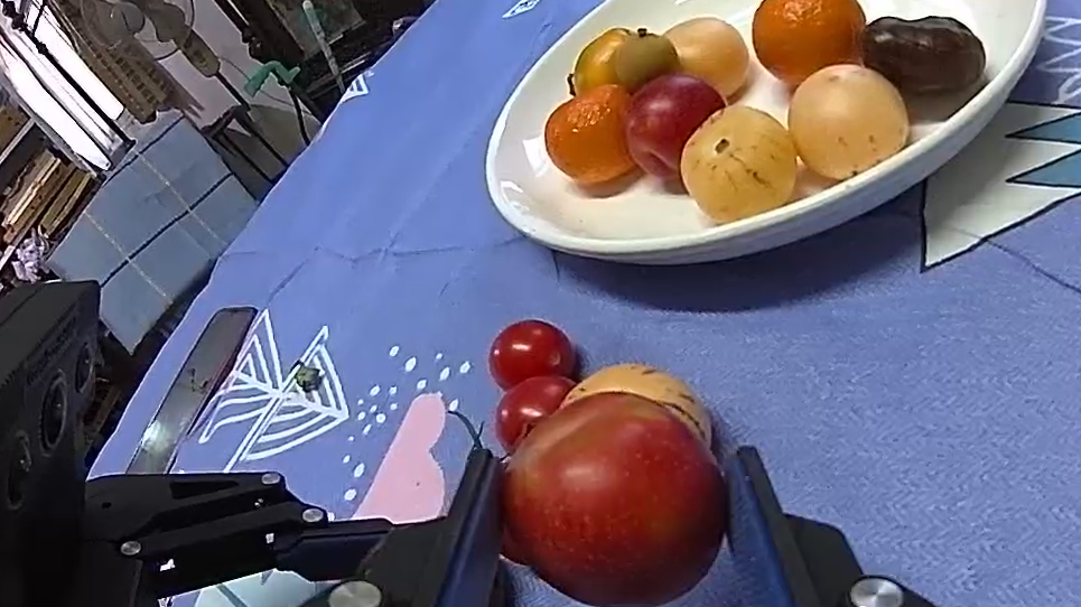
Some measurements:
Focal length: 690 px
**Question:** Please check if the red fruit at (612, 494)'s width goes beyond 7 centimeters. (yes/no)
**Answer:** No

**Question:** Can you tell how far the red fruit at (612, 494) is from the camera? Reply in plain English.
**Answer:** Approximately 10.5 centimeters.

**Question:** What is the true 3D distance from the cloth at (1078, 377) to the red fruit at (612, 494)? Reply in plain English.
**Answer:** Around 12.2 centimeters, point to point.

